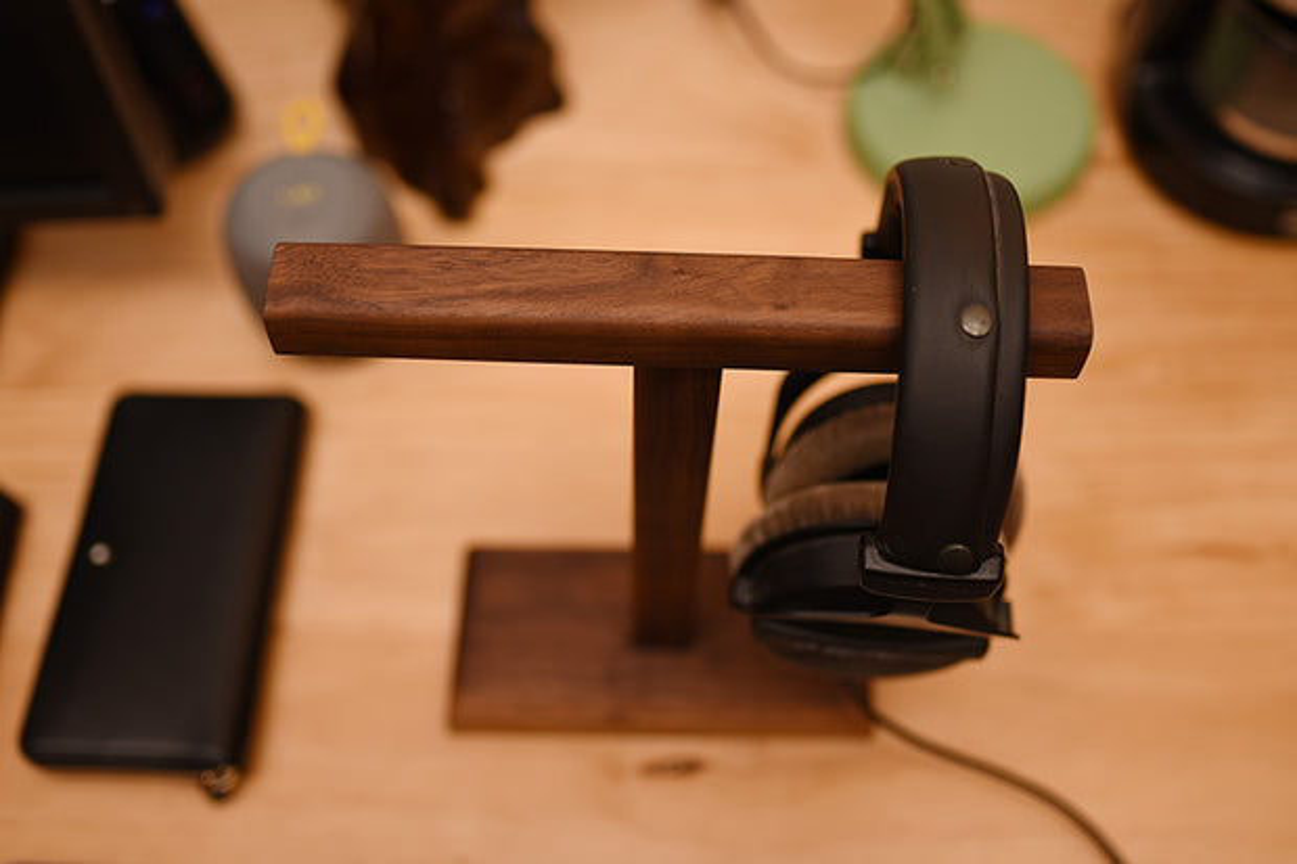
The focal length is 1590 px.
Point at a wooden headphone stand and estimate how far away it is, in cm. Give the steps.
Pixel: (678, 362)
Endpoints: (289, 243), (860, 720)
Span in the image = sqrt((860 - 289)**2 + (720 - 243)**2) = 744 px
True span ~ 24.0 cm
Depth = focal length * true span / span in the image = 1590 * 24.0 / 744 = 51.3 cm
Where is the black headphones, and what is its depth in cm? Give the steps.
Pixel: (902, 452)
Endpoints: (839, 674), (986, 172)
Span in the image = sqrt((986 - 839)**2 + (674 - 172)**2) = 523 px
True span ~ 16.3 cm
Depth = focal length * true span / span in the image = 1590 * 16.3 / 523 = 49.6 cm
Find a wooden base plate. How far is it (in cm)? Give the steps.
Pixel: (609, 676)
Endpoints: (463, 622), (865, 722)
Span in the image = sqrt((865 - 463)**2 + (722 - 622)**2) = 414 px
True span ~ 19.4 cm
Depth = focal length * true span / span in the image = 1590 * 19.4 / 414 = 74.5 cm
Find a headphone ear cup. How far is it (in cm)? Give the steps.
Pixel: (865, 647)
Endpoints: (758, 641), (982, 655)
Span in the image = sqrt((982 - 758)**2 + (655 - 641)**2) = 224 px
True span ~ 8.9 cm
Depth = focal length * true span / span in the image = 1590 * 8.9 / 224 = 63.2 cm
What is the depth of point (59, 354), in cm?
81.7
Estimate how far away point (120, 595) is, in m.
0.727
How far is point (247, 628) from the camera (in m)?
0.726
